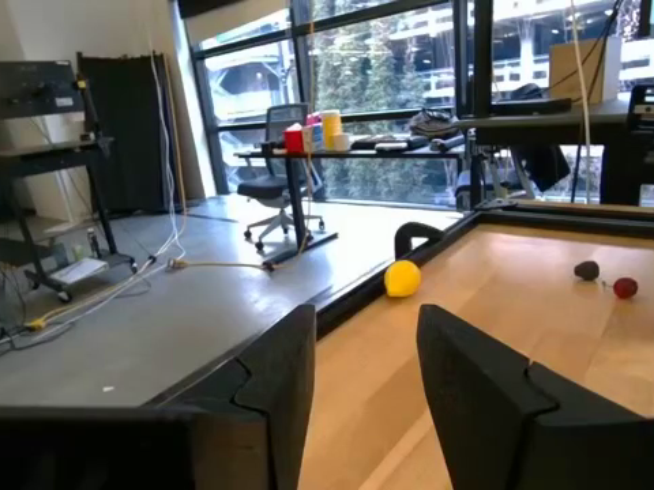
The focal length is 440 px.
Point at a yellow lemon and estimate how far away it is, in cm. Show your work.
Position in the image: (402, 278)
Opposite edges: (384, 279), (421, 279)
Size in the image = 421 - 384 = 37 px
Real size ~ 4.3 cm
Distance = focal length * real size / size in the image = 440 * 4.3 / 37 = 51.1 cm
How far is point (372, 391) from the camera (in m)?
0.37
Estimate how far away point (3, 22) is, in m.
3.37
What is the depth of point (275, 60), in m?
3.79
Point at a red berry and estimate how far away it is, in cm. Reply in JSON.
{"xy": [627, 285], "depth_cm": 47.8}
